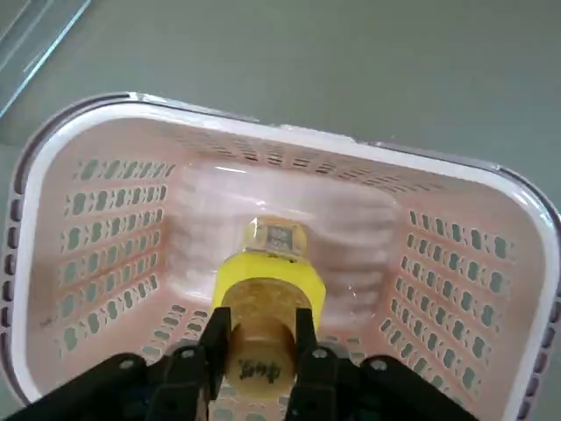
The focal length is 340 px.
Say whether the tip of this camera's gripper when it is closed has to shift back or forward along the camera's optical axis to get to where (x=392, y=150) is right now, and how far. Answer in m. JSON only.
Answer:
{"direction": "forward", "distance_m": 0.020}

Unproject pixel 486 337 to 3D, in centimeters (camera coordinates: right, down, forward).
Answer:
(12.9, 7.7, 21.3)

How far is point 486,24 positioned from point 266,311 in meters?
0.35

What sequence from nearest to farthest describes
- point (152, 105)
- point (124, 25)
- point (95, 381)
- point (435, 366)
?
point (95, 381), point (152, 105), point (435, 366), point (124, 25)

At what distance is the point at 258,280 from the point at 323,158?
0.286 ft

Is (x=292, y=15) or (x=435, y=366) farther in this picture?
(x=292, y=15)

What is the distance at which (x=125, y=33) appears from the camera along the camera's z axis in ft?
1.07

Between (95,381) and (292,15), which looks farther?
(292,15)

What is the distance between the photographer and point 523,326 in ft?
0.62

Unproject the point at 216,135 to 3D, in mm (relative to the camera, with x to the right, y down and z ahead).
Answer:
(-37, -45, 191)

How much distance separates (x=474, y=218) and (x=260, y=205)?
190mm

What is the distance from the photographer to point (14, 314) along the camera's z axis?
179mm

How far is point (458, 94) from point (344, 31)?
0.13m

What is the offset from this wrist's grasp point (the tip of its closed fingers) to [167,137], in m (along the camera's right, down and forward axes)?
(-0.064, -0.100, 0.059)

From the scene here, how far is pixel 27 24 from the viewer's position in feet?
1.06

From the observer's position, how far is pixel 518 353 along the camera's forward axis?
18.9 cm

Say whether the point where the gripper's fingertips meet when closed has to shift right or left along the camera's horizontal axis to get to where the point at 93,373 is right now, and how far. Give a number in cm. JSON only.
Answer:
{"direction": "left", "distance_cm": 4.7}

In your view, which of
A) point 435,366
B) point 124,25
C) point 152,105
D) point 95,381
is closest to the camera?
point 95,381

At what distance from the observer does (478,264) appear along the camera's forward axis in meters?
0.23

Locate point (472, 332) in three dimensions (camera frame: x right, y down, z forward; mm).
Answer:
(128, 79, 225)

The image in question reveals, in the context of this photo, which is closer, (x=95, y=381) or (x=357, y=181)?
(x=95, y=381)

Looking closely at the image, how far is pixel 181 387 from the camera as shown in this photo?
0.09 metres

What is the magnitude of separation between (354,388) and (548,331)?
5.88 inches

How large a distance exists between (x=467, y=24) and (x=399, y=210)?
7.57 inches

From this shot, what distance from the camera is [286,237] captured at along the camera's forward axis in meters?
0.26

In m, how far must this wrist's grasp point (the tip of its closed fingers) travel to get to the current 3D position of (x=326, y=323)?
0.22

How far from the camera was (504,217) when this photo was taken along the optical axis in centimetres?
19.2
